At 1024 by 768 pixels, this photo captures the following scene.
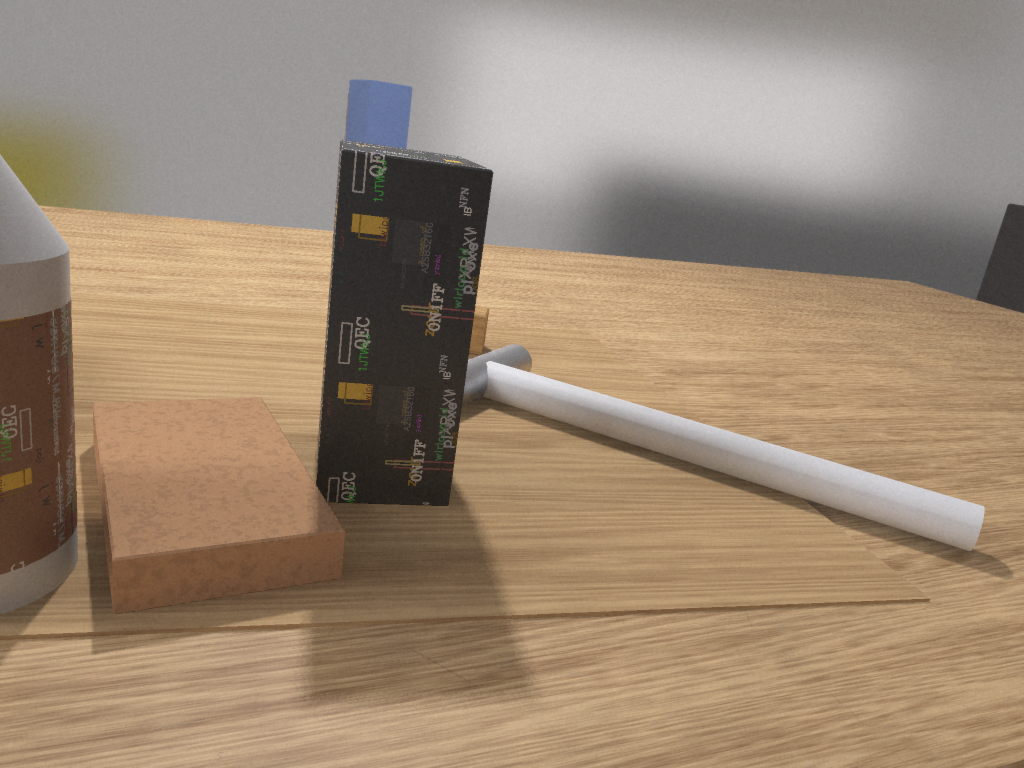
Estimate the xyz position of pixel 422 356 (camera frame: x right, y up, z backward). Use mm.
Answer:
(-40, 12, -349)

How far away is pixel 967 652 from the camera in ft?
1.067

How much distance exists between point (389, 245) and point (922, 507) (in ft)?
1.007

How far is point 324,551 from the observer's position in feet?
0.977

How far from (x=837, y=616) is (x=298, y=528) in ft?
0.755

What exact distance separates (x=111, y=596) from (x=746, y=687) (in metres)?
0.228

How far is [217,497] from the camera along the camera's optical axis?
0.308 meters

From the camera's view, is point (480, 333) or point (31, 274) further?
point (480, 333)

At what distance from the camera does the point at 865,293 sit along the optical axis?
1.349 metres

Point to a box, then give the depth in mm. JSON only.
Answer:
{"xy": [206, 503], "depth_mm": 303}

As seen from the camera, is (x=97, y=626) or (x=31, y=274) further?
(x=97, y=626)

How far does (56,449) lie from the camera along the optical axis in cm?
26.2

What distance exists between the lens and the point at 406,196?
0.324 meters

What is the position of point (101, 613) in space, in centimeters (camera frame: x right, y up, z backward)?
(-14.0, -7.8, -26.7)

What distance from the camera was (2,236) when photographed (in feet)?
0.755

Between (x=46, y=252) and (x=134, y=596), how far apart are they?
0.385 feet

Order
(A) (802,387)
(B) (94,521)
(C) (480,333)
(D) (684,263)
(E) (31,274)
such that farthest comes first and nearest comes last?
1. (D) (684,263)
2. (A) (802,387)
3. (C) (480,333)
4. (B) (94,521)
5. (E) (31,274)

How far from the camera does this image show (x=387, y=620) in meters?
0.286
